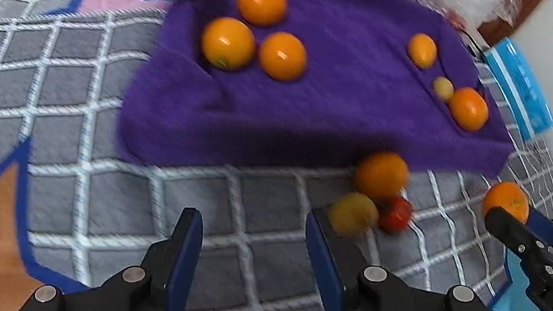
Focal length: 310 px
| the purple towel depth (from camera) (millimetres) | 233 |
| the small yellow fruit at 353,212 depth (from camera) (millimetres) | 159 |
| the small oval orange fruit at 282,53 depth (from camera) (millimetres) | 195 |
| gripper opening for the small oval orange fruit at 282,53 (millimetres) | 34 |
